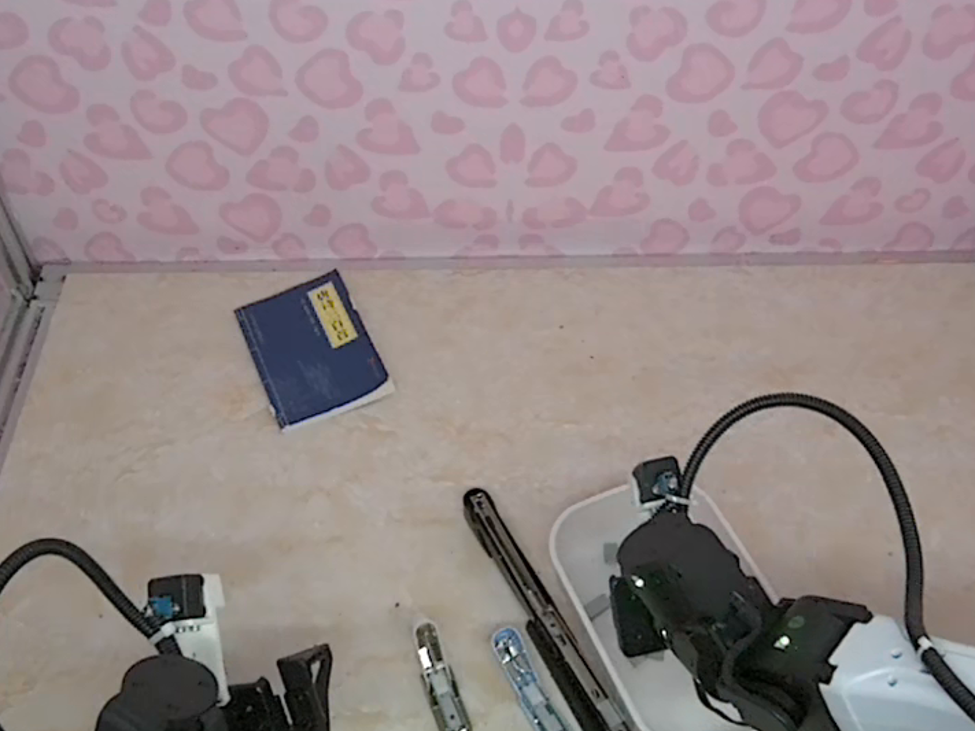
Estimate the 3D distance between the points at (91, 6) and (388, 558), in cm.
61.5
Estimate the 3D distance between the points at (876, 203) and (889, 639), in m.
0.741
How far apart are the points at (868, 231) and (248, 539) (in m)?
0.806
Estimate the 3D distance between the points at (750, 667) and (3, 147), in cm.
95.1
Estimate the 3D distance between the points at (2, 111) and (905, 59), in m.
0.954
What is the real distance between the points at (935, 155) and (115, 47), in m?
0.898
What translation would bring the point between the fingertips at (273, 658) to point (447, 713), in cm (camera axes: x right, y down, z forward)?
13.7, 6.7, 6.8
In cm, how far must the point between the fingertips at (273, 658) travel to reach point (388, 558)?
19.9
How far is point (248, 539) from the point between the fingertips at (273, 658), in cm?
21.7
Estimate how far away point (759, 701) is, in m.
0.620
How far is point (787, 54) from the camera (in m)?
1.060
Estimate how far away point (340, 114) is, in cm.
111.4
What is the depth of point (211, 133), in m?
1.129
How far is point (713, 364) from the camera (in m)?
1.138
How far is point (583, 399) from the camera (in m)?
1.107
